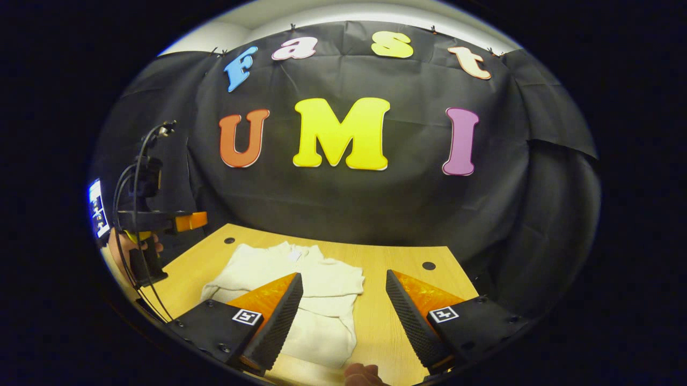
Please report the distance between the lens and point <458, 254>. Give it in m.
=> ~0.715 metres
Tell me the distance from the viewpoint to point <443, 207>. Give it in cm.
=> ~65.0 centimetres
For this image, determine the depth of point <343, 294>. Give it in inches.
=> ~16.1 inches
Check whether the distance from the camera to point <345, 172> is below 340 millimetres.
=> No
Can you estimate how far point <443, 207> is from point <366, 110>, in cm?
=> ~54.4 centimetres
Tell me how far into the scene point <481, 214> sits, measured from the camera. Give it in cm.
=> ~62.3 centimetres
